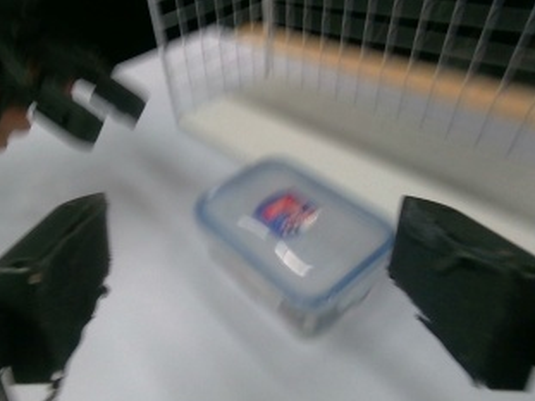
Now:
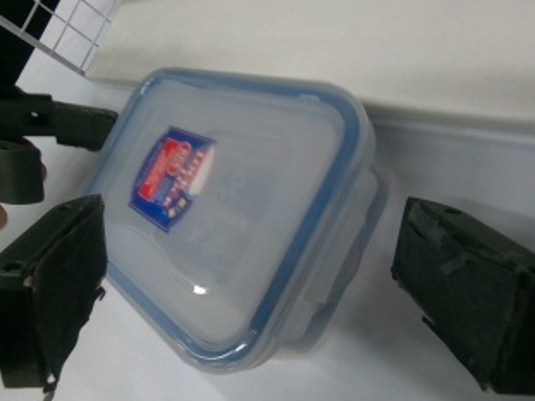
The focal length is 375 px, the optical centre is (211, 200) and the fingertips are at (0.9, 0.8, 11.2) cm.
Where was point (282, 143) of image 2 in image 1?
[359, 230]
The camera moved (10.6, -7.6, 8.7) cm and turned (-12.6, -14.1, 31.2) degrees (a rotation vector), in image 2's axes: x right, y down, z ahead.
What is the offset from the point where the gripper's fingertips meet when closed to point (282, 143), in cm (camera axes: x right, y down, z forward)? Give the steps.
Same point in image 1: (359, 230)
Lens distortion: small
Without the rotation = (359, 230) rotated by (12.6, 14.1, -31.2) degrees = (451, 25)
Parallax in x = 451 - 282 = 169 px
Pixels from centre = 451 - 211 = 240 px
Depth = (focal length * move right - pixels from centre * move ahead) / parallax = (375 * 10.6 - 240 * 8.7) / 169 = (3975 - 2088) / 169 = 1887 / 169 = 11.2 cm
Right of the camera = (x - centre x) * depth / focal length = (282 - 211) * 11.2 / 375 = 2.1 cm
Down from the camera = (y - centre y) * depth / focal length = (143 - 200) * 11.2 / 375 = -1.7 cm
From the fingertips = (right, down, depth) - fingertips = (2.1, -1.7, 11.2) - (0.9, 0.8, 11.2) = (1.2, -2.5, 0.0) cm
If I closed now, would that point be between the fingertips? no
